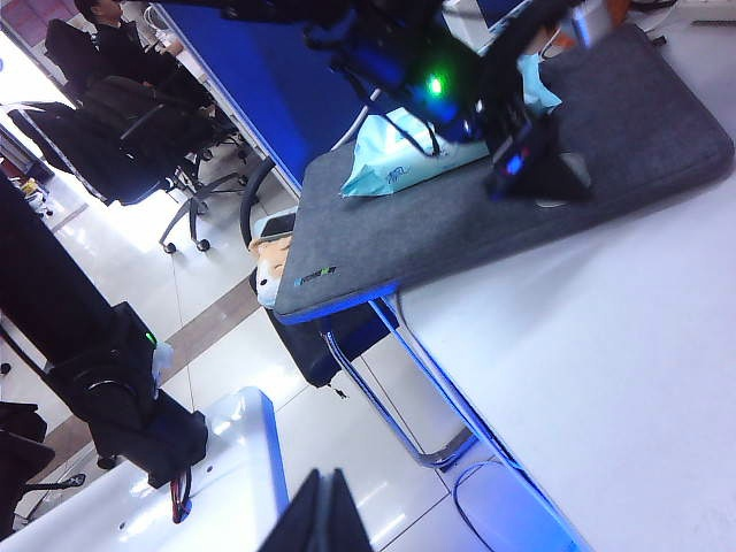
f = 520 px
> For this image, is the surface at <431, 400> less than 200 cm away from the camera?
yes
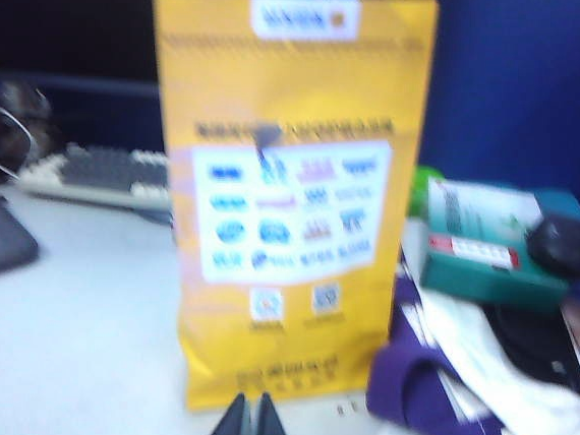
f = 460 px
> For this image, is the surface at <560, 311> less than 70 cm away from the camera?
yes
